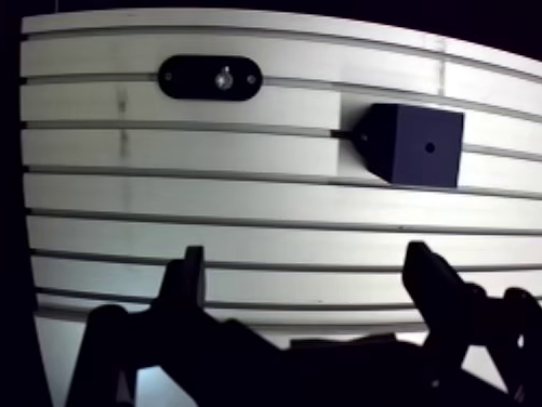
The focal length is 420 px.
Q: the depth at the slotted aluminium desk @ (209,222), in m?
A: 0.446 m
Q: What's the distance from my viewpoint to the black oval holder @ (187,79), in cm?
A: 39.2 cm
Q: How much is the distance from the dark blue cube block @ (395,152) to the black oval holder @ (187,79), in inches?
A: 8.3 in
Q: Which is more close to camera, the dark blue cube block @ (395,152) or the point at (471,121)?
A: the dark blue cube block @ (395,152)
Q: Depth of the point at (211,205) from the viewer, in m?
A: 0.438 m
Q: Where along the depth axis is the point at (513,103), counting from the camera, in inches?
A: 17.3 in
